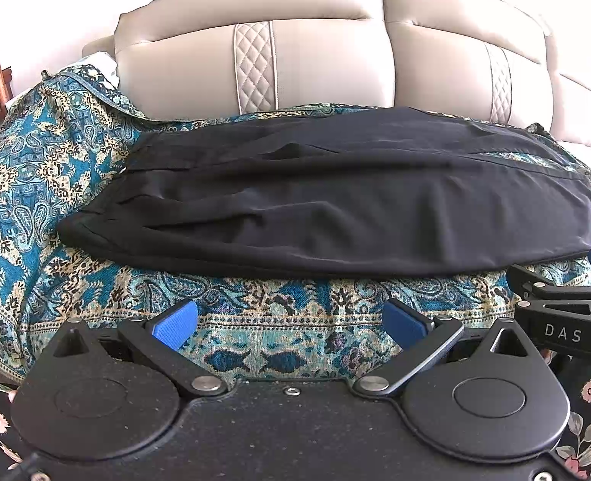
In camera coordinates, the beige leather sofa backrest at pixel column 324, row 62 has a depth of 21.4 inches.
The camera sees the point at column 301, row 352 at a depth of 9.3 inches.
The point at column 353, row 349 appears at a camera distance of 9.2 inches.
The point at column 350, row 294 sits 10.5 inches from the camera.
